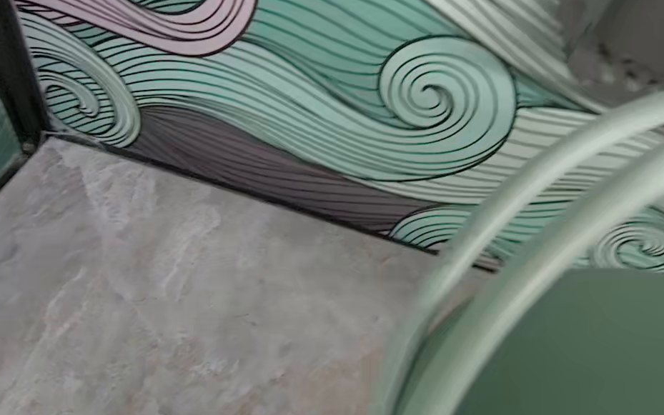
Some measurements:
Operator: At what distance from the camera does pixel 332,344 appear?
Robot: 49.7 centimeters
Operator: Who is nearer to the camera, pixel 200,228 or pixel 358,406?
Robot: Pixel 358,406
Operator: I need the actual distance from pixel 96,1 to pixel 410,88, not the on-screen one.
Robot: 31.7 centimeters
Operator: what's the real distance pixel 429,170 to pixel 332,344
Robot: 20.1 centimeters
